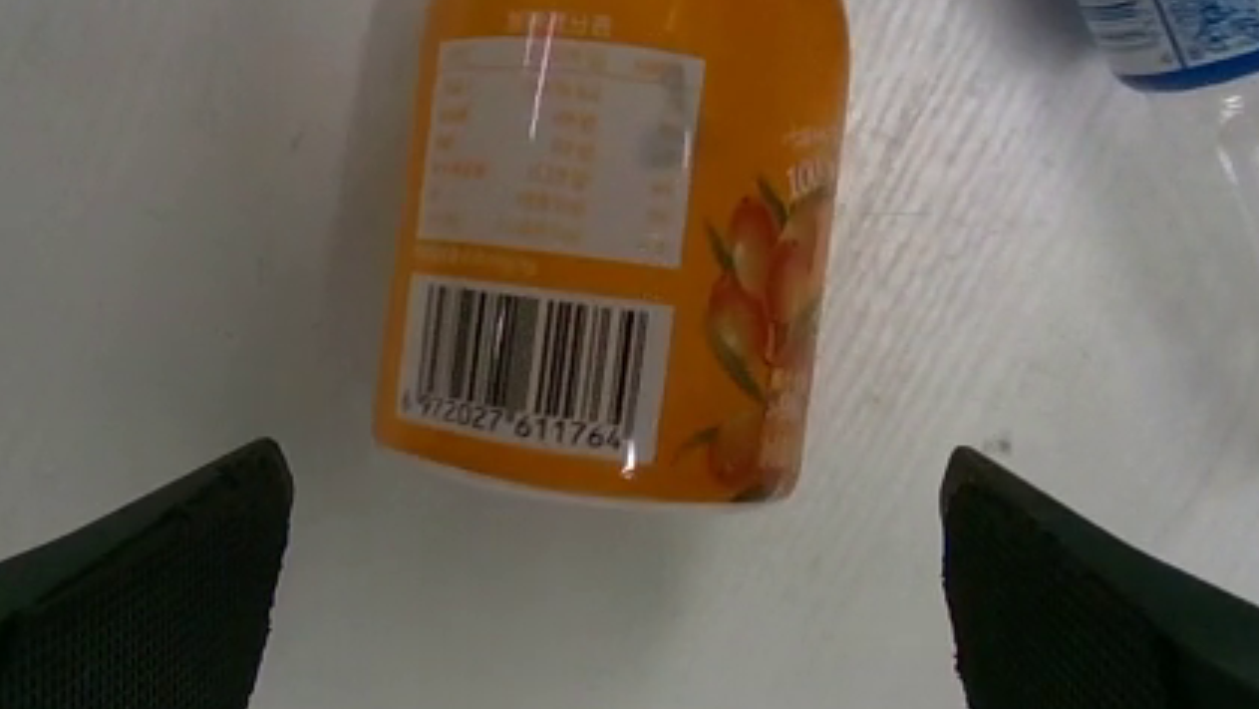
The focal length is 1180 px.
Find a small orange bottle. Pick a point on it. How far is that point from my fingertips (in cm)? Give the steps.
Where the fingertips would meet: at (608, 471), depth ~ 14.9 cm
Small orange bottle: at (620, 175), depth ~ 14.2 cm
Ahead = object depth - fingertip depth = 14.2 - 14.9 = -0.7 cm
Right of the fingertips ~ 0.2 cm
Down from the fingertips ~ -3.7 cm
Distance = sqrt(ahead**2 + right**2 + down**2) = sqrt((-0.7)**2 + 0.2**2 + (-3.7)**2) = 3.8 cm
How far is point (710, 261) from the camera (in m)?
0.14
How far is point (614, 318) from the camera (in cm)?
14.2
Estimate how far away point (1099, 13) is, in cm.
17.6
